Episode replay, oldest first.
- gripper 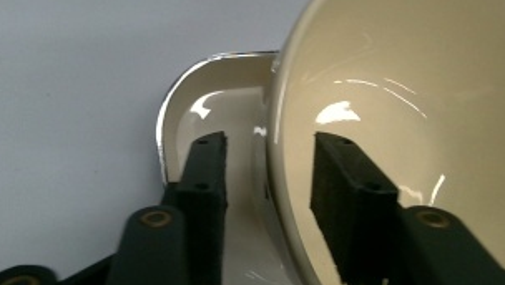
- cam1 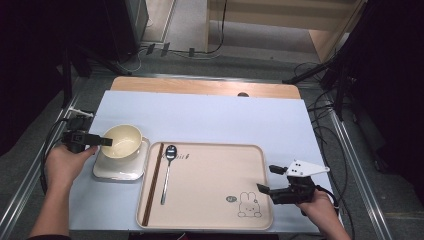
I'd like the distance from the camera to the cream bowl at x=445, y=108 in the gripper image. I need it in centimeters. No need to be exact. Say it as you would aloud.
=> Fifteen centimetres
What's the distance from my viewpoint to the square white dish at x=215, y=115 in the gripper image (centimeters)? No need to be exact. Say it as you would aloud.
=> Fourteen centimetres
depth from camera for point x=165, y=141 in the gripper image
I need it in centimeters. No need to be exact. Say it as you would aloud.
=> Thirteen centimetres
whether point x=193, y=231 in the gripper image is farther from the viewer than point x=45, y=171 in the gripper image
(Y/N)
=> N
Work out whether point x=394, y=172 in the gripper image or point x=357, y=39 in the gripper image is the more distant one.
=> Point x=394, y=172 in the gripper image
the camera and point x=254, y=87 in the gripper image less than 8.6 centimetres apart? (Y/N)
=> N
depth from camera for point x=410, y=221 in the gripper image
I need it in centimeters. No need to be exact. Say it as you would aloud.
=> Seven centimetres
